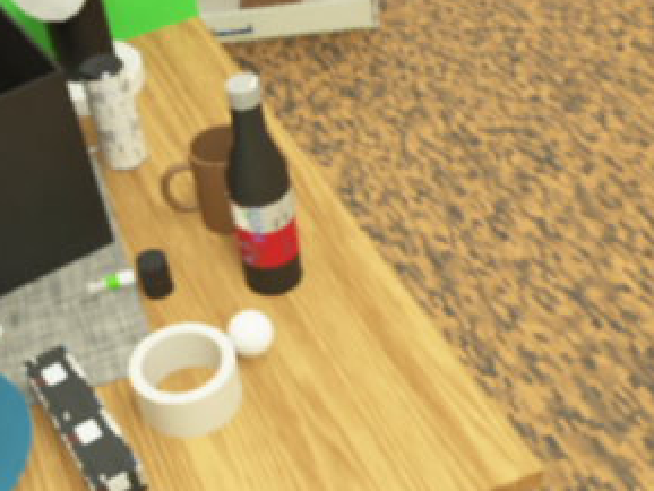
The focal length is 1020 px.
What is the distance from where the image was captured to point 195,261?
3.537ft

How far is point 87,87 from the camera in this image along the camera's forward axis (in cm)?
113.3

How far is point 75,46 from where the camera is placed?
1267 millimetres

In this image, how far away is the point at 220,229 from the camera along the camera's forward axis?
1.102m

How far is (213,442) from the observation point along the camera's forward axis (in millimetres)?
895

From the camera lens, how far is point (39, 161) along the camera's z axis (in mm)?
1001

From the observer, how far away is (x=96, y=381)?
957mm

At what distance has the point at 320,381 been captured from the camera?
939 mm

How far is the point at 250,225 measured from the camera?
0.968 m
